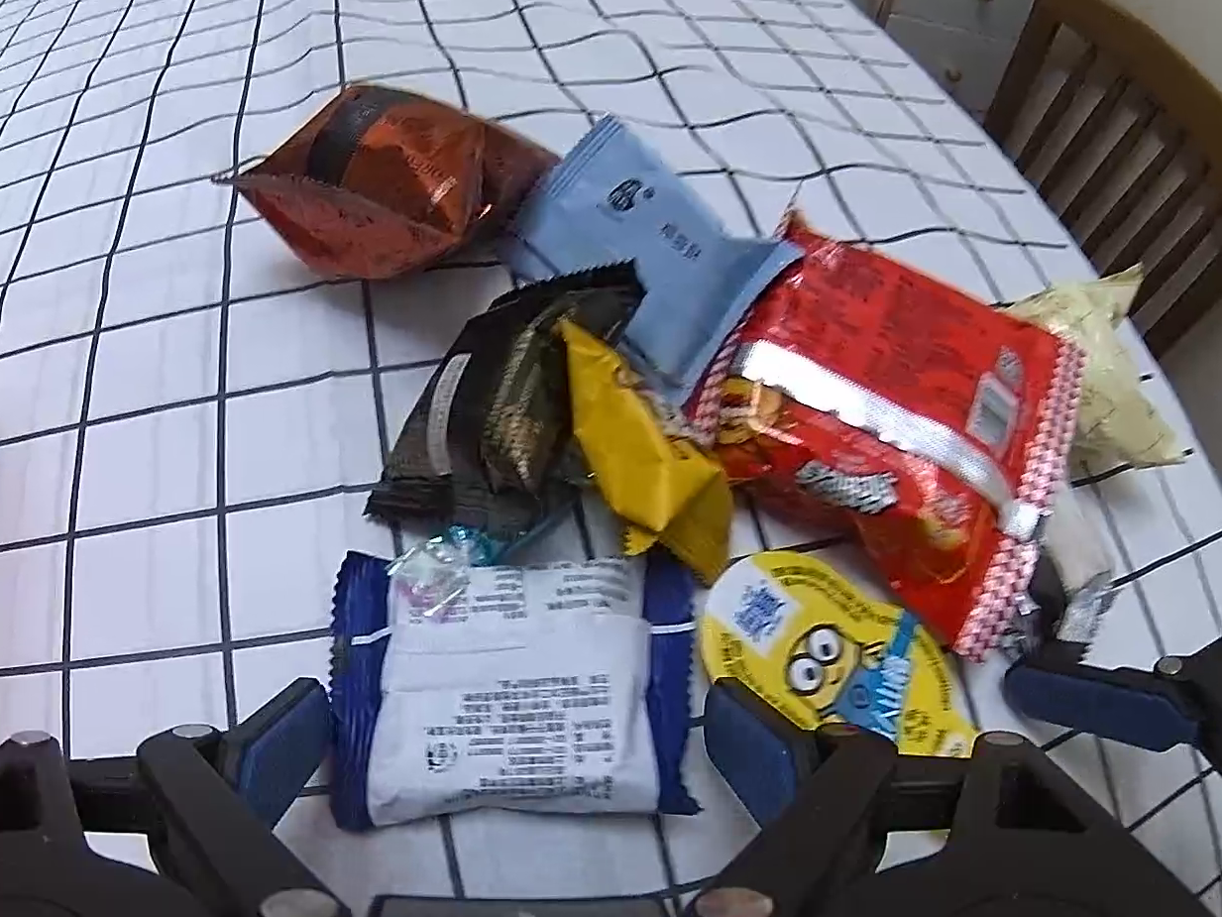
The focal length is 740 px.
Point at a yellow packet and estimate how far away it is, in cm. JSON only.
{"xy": [641, 448], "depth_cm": 15.1}
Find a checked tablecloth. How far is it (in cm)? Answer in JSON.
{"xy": [131, 408], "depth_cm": 20.2}
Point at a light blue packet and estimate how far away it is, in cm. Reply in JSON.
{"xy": [656, 240], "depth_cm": 19.4}
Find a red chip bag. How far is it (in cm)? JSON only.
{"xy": [894, 428], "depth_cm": 16.5}
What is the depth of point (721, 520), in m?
0.172
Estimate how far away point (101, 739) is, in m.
0.158
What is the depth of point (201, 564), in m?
0.181
